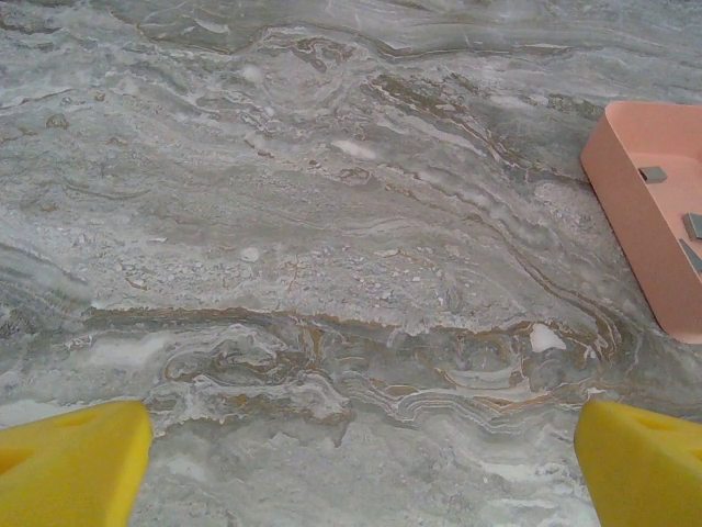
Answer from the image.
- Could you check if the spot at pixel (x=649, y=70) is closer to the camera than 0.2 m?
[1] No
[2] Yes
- 1
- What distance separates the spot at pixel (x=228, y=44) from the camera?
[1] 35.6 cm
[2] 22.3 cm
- 1
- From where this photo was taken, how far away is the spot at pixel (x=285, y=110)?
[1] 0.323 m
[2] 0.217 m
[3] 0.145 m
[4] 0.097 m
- 1
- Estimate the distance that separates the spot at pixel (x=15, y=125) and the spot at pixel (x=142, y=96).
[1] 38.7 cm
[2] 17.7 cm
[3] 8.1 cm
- 3
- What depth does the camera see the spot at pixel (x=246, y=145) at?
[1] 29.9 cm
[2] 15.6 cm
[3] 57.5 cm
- 1
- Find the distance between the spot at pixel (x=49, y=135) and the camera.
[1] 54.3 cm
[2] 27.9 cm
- 2
